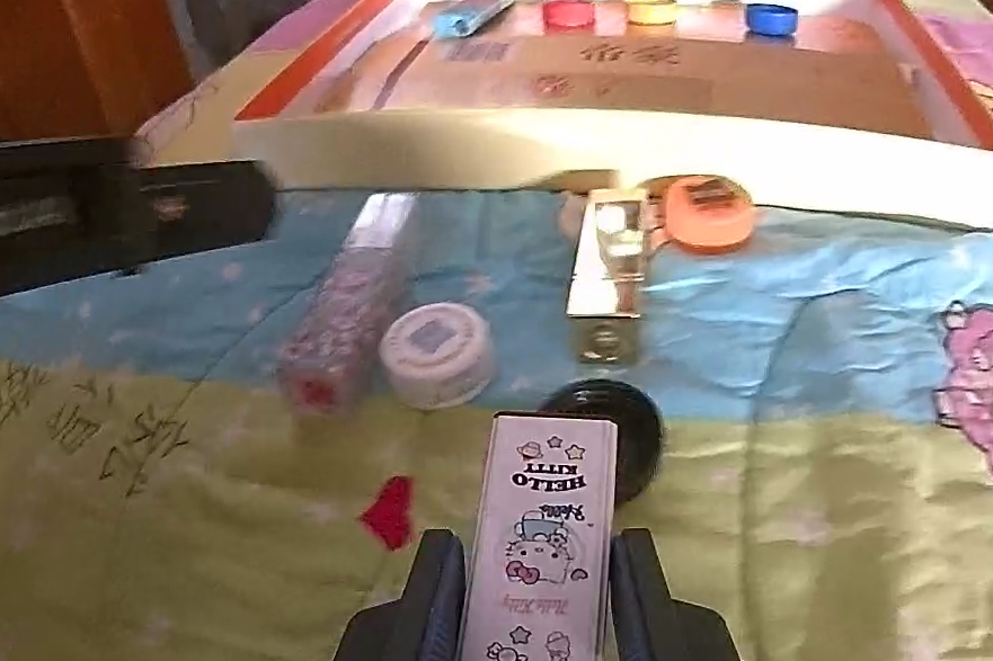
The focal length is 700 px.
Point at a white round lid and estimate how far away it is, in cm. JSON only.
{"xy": [437, 351], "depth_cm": 18.1}
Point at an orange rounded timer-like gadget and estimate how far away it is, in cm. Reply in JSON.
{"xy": [708, 211], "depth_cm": 21.3}
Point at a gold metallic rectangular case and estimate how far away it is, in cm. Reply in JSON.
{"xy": [609, 287], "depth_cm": 18.5}
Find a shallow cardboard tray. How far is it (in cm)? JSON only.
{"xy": [635, 158], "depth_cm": 23.0}
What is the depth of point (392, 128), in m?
0.24
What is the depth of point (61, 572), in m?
0.15
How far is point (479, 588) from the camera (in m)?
0.11
